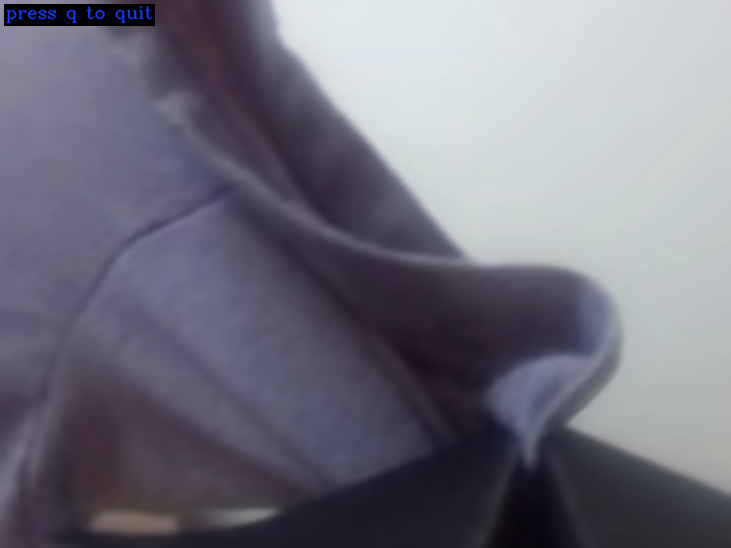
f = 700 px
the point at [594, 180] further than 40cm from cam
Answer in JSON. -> {"estimate": true}
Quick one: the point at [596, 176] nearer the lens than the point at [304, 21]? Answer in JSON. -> {"estimate": true}
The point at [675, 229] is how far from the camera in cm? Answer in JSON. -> {"estimate_cm": 71.4}
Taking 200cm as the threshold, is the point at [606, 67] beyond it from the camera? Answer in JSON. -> {"estimate": false}
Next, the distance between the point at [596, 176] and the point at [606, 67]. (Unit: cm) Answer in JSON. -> {"estimate_cm": 13.7}
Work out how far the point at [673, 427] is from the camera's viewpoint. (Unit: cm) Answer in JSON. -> {"estimate_cm": 69.7}
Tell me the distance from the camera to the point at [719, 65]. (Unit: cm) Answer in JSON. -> {"estimate_cm": 70.2}
